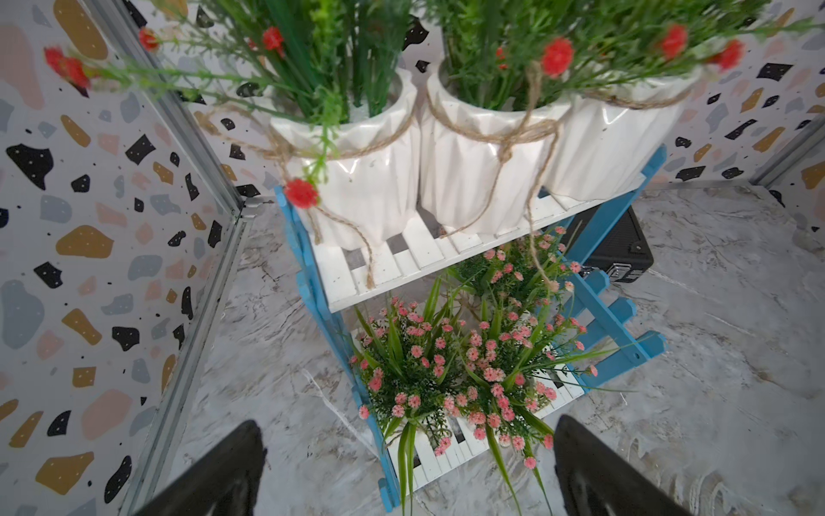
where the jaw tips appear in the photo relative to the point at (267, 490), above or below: Above
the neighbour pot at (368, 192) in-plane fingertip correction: Left 23 millimetres; up 48 millimetres
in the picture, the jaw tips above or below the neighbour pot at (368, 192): Below
